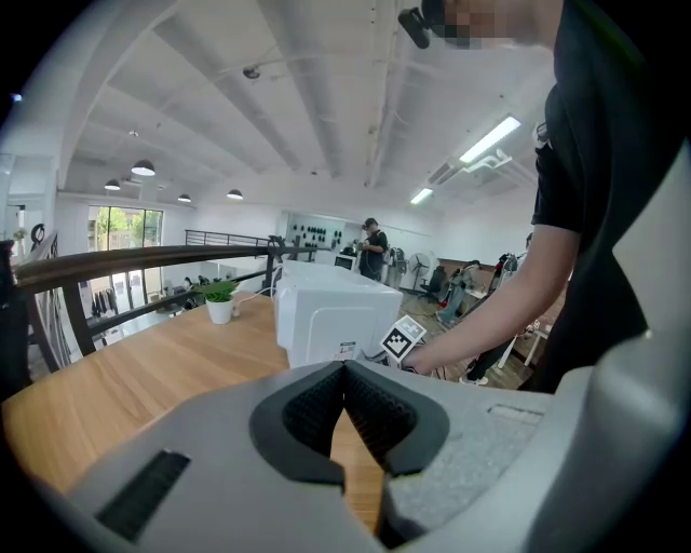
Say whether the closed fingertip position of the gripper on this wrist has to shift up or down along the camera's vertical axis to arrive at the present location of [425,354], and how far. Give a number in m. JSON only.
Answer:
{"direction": "down", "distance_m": 0.112}

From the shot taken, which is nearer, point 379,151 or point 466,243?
point 379,151

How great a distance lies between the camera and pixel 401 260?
4565mm

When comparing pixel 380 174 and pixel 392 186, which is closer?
pixel 380 174

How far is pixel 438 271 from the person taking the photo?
452.1cm

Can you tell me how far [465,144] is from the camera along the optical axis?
205.1cm

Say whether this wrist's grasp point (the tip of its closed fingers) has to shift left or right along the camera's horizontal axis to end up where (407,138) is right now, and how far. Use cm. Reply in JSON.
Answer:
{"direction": "right", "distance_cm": 121.5}

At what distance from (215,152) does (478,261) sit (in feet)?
25.020

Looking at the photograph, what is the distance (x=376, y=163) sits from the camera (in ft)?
11.232

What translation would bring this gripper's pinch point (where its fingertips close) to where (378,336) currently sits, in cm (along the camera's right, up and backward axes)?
(9.0, -11.8, -34.8)

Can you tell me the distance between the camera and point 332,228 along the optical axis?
17.830ft

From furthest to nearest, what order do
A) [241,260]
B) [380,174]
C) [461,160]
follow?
1. [241,260]
2. [380,174]
3. [461,160]

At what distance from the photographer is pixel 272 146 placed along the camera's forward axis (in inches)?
132.65

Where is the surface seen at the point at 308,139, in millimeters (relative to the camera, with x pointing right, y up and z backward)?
(-904, 3411, -3287)

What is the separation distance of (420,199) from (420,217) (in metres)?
0.936

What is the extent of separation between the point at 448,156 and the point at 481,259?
237.9cm

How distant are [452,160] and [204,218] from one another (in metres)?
7.901

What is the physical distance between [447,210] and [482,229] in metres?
1.753

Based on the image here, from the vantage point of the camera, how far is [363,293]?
0.403 m

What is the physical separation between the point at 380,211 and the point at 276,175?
3803mm

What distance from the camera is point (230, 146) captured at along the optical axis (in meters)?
3.247

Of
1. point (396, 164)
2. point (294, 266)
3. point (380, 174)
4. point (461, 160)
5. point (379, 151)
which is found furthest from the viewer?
point (380, 174)

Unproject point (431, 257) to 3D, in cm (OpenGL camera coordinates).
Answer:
(284.1, 66.9, -500.6)

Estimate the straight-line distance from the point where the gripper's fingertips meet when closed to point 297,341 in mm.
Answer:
290

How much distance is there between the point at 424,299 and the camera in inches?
182.23

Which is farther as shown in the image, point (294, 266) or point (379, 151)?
point (379, 151)

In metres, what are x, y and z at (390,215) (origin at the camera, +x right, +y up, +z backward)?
(1.467, 2.024, -5.010)
